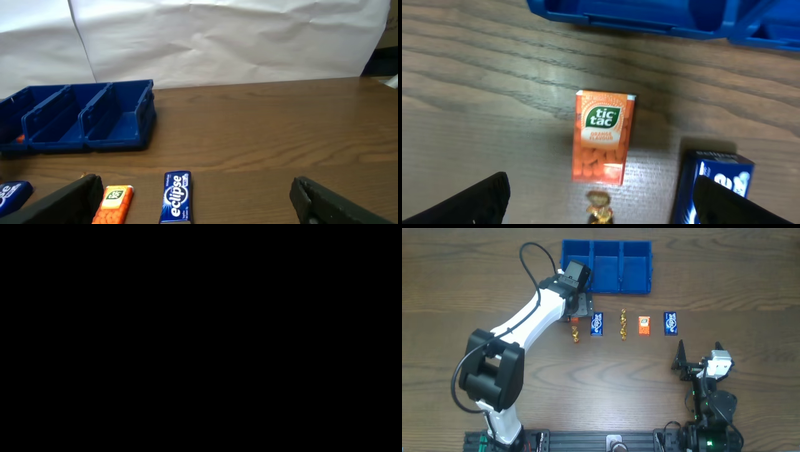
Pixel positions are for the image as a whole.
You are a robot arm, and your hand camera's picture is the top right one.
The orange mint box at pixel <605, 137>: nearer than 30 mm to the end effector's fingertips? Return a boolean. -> False
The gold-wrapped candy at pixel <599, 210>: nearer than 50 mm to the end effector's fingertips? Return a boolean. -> False
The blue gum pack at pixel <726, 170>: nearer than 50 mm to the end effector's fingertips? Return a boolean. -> False
